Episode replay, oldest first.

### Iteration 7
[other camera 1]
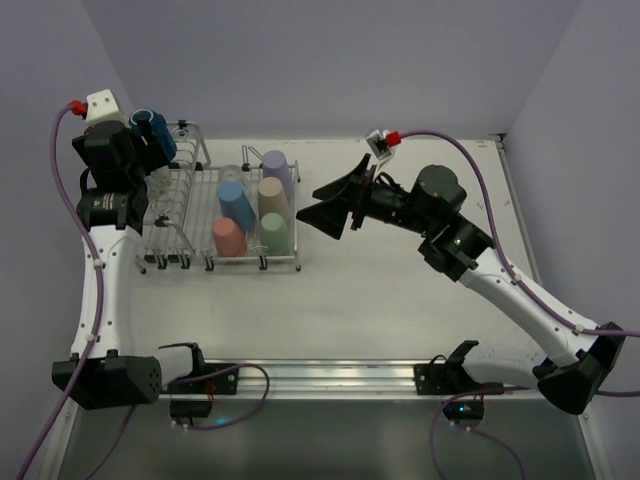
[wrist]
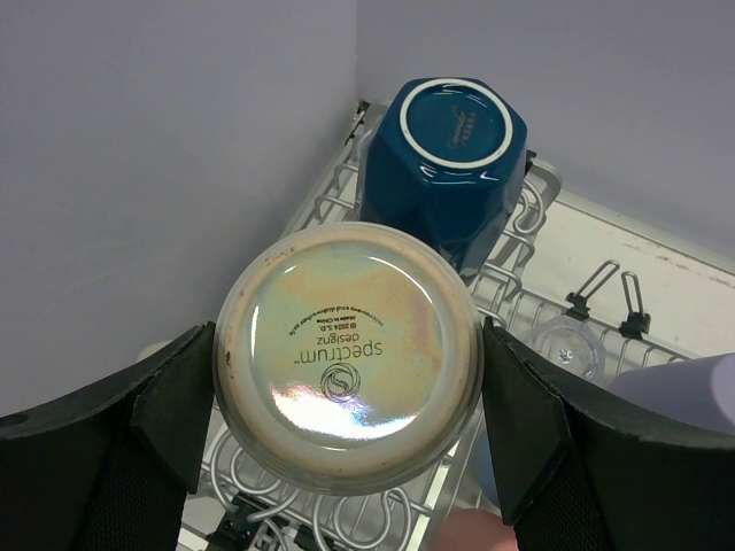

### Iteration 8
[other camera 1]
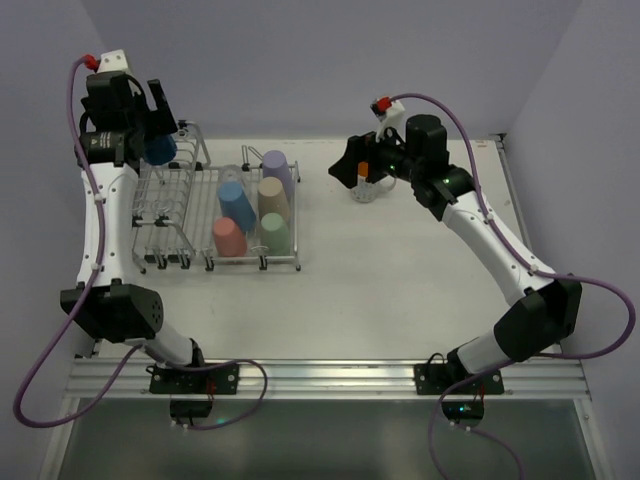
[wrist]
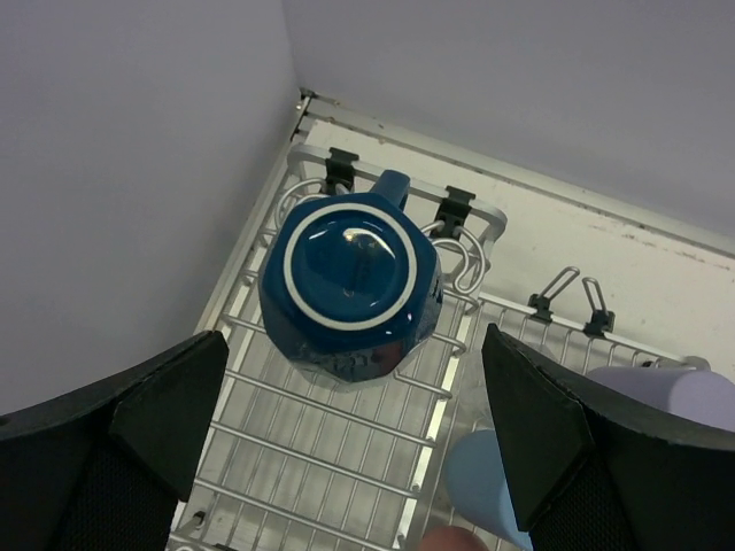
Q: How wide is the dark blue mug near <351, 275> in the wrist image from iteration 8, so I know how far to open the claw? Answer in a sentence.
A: The width across the dark blue mug near <351, 275> in the wrist image from iteration 8 works out to 6.9 cm.
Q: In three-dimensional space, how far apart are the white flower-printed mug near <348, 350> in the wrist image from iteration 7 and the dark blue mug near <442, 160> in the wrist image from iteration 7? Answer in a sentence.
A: The segment joining the white flower-printed mug near <348, 350> in the wrist image from iteration 7 and the dark blue mug near <442, 160> in the wrist image from iteration 7 has a length of 8.7 cm.
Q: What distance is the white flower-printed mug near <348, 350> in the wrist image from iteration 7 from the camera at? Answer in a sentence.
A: From the lens, the white flower-printed mug near <348, 350> in the wrist image from iteration 7 is about 13.3 cm away.
